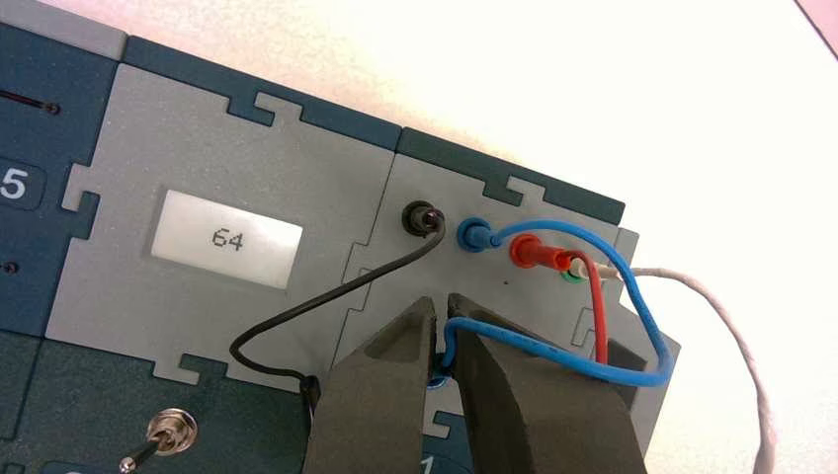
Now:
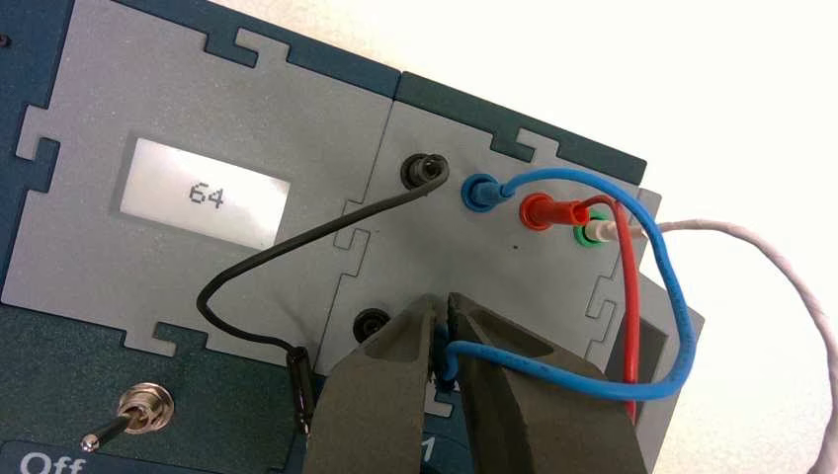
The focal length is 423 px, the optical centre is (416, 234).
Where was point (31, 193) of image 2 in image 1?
[73, 240]
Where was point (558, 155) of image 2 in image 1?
[544, 199]
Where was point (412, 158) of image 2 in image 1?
[412, 205]
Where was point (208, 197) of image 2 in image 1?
[229, 240]
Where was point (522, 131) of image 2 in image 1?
[511, 179]
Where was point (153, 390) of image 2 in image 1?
[179, 415]
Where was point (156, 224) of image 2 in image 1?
[183, 266]
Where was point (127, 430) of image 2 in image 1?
[157, 452]
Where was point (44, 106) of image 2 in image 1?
[87, 164]
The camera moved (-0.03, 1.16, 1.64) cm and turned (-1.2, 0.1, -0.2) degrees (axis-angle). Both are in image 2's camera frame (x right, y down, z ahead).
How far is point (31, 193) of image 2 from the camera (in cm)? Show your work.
Match in image 1: (73, 240)
Lens distortion: small
Corrected for the turn = (73, 240) rotated by (1.2, -0.1, 0.2) degrees = (72, 230)
Parallax in x = 72 − 31 = 41 px
Pixels from centre = 72 − 416 = -344 px
Depth = (focal length × move right − pixels from centre × move ahead) ÷ parallax = (423 × (-0.03) − (-344) × 1.64) ÷ 41 = (-12.69 − (-564.16)) ÷ 41 = 551.47 ÷ 41 = 13.5 cm
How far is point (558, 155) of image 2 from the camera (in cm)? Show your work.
Match in image 1: (544, 199)
Lens distortion: small
Corrected for the turn = (544, 199) rotated by (1.2, -0.1, 0.2) degrees = (544, 191)
Parallax in y = 191 − 155 = 36 px
Pixels from centre = 191 − 234 = -43 px
Depth = (focal length × move down − pixels from centre × move ahead) ÷ parallax = (423 × 1.16 − (-43) × 1.64) ÷ 36 = (490.68 − (-70.52)) ÷ 36 = 561.2 ÷ 36 = 15.6 cm
